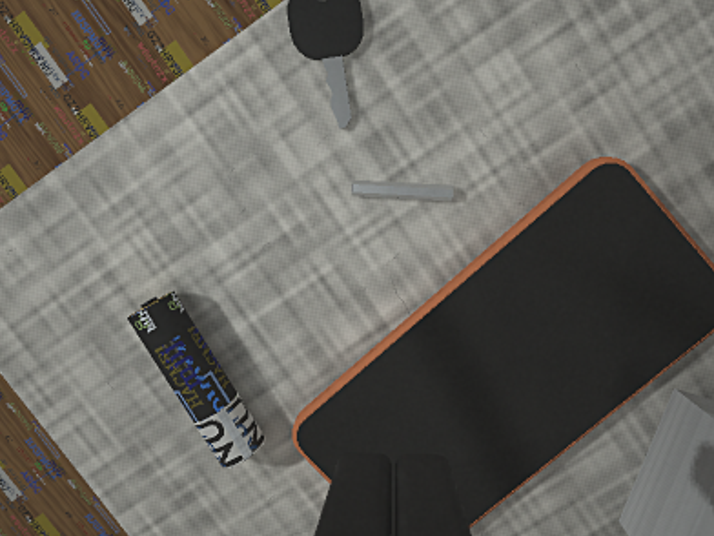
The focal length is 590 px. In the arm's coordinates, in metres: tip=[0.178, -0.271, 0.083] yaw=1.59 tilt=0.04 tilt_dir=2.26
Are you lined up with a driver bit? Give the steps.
Driver bit: pixel (401, 190)
Going straight down, the gripper lands at: (385, 319)
Gap right in the image: about 0.005 m
Gap up in the image: about 0.048 m
Image right, in the arm's axes = (cos(yaw), sin(yaw)) = (cos(1.59), sin(1.59)) = (-0.019, 1.000)
Image up, in the arm's axes = (-sin(yaw), cos(yaw)) = (-1.000, -0.019)
Move = gap right * image right + gap up * image up = 0.005 * (-0.019, 1.000) + 0.048 * (-1.000, -0.019) = (-0.048, 0.004) m
Goal = tip + move = (0.178, -0.271) + (-0.048, 0.004) = (0.130, -0.267) m
Distance to move = sqrt((-0.048)^2 + 0.004^2) = 0.048 m
Lined up (within 0.02 m)? 0.048 >= 0.02, so no
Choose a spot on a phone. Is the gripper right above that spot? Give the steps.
Phone: pixel (529, 341)
Going straight down, the gripper lands at: (385, 319)
Gap right in the image: about 0.051 m
Gap up in the image: about -0.006 m
Image right, in the arm's axes = (cos(yaw), sin(yaw)) = (cos(1.59), sin(1.59)) = (-0.019, 1.000)
Image up, in the arm's axes = (-sin(yaw), cos(yaw)) = (-1.000, -0.019)
Move = gap right * image right + gap up * image up = 0.051 * (-0.019, 1.000) + (-0.006) * (-1.000, -0.019) = (0.005, 0.051) m
Goal = tip + move = (0.178, -0.271) + (0.005, 0.051) = (0.183, -0.220) m
Distance to move = sqrt(0.005^2 + 0.051^2) = 0.051 m
Lined up (within 0.02 m)? 0.051 >= 0.02, so no
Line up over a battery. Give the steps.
Battery: pixel (197, 380)
Going straight down, the gripper lands at: (385, 319)
Gap right in the image: about -0.066 m
Gap up in the image: about -0.017 m
Image right, in the arm's axes = (cos(yaw), sin(yaw)) = (cos(1.59), sin(1.59)) = (-0.019, 1.000)
Image up, in the arm's axes = (-sin(yaw), cos(yaw)) = (-1.000, -0.019)
Move = gap right * image right + gap up * image up = -0.066 * (-0.019, 1.000) + (-0.017) * (-1.000, -0.019) = (0.018, -0.066) m
Goal = tip + move = (0.178, -0.271) + (0.018, -0.066) = (0.196, -0.337) m
Distance to move = sqrt(0.018^2 + (-0.066)^2) = 0.068 m
Lined up already (within 0.02 m)? 0.068 >= 0.02, so no
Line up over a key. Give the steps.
Key: pixel (328, 33)
Going straight down, the gripper lands at: (385, 319)
Gap right in the image: about -0.020 m
Gap up in the image: about 0.101 m
Image right, in the arm's axes = (cos(yaw), sin(yaw)) = (cos(1.59), sin(1.59)) = (-0.019, 1.000)
Image up, in the arm's axes = (-sin(yaw), cos(yaw)) = (-1.000, -0.019)
Move = gap right * image right + gap up * image up = -0.020 * (-0.019, 1.000) + 0.101 * (-1.000, -0.019) = (-0.101, -0.022) m
Goal = tip + move = (0.178, -0.271) + (-0.101, -0.022) = (0.077, -0.293) m
Distance to move = sqrt((-0.101)^2 + (-0.022)^2) = 0.103 m
Lined up already (within 0.02 m)? 0.103 >= 0.02, so no
